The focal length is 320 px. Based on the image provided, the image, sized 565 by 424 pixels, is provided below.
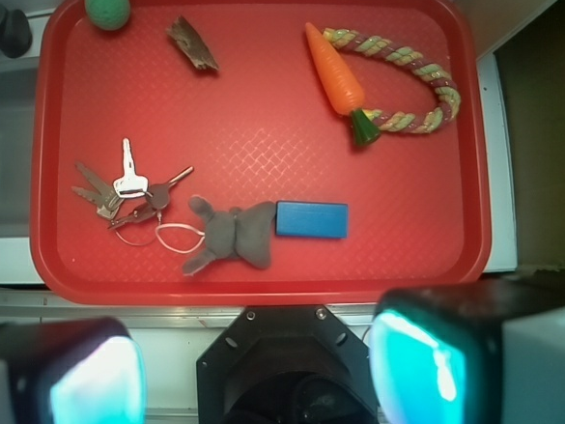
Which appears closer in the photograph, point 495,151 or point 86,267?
point 86,267

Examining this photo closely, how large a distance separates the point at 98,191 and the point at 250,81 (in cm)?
17.1

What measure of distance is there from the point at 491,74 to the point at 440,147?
0.10 metres

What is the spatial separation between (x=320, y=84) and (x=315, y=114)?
3.0cm

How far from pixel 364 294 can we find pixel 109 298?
0.22 meters

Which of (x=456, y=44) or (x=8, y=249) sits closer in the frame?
(x=8, y=249)

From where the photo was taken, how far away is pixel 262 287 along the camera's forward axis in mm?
272

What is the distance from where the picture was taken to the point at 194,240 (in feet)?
0.91

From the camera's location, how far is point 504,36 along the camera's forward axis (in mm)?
276

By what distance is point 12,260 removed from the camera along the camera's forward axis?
0.863 feet

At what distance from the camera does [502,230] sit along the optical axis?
12.09 inches

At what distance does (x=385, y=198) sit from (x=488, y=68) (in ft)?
0.58

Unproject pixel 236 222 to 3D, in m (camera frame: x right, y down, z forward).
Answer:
(-0.038, 0.009, 0.261)

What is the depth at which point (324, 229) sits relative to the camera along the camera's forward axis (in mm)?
277

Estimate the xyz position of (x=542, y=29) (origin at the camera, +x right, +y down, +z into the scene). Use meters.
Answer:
(0.231, -0.162, 0.266)

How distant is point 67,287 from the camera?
25.2cm

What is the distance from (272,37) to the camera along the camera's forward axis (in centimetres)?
30.0

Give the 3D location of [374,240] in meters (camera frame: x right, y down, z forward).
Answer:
(0.083, 0.026, 0.291)

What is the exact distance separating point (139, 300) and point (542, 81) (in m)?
0.40

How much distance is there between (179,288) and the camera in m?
0.27
